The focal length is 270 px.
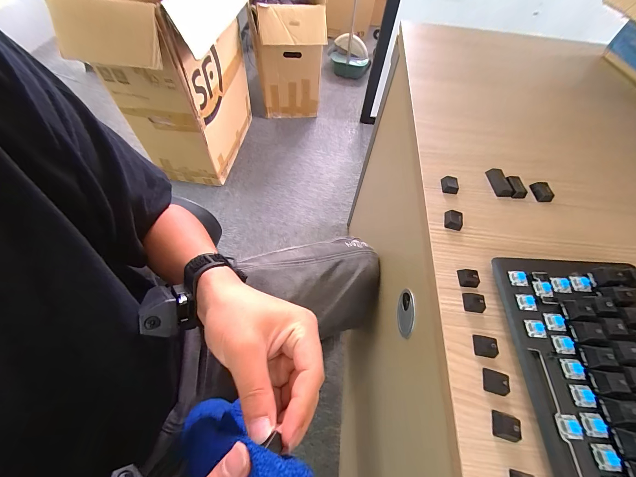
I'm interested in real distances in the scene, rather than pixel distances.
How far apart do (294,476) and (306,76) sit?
1485 mm

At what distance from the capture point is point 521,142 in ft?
1.326

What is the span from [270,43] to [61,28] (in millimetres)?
668

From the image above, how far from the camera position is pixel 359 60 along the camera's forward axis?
1.672 metres

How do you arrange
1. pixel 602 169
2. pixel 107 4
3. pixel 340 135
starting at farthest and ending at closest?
pixel 340 135
pixel 107 4
pixel 602 169

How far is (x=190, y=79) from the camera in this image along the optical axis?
0.863 metres

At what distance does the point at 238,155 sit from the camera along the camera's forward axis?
53.75 inches

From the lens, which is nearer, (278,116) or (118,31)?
(118,31)

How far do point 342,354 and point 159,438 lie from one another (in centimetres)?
69.0

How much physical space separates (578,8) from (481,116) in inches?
54.46

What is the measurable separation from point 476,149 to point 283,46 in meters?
1.117

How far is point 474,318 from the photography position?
256 millimetres

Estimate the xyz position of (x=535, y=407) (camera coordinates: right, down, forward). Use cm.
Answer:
(17.4, 13.5, 21.9)

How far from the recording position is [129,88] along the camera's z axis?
89.0 cm

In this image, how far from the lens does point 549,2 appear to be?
1.150m

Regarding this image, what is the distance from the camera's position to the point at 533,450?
0.676 feet

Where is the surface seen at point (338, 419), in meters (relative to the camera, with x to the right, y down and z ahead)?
(0.065, 0.566, 0.855)

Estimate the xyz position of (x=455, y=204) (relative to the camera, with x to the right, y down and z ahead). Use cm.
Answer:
(16.6, -4.1, 33.0)

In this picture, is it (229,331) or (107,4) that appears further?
(107,4)

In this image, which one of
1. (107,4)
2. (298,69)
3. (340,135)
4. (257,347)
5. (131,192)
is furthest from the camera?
(340,135)

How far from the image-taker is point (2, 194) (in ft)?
0.563

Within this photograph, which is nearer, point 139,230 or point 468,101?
point 139,230

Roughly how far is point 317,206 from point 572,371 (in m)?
1.080
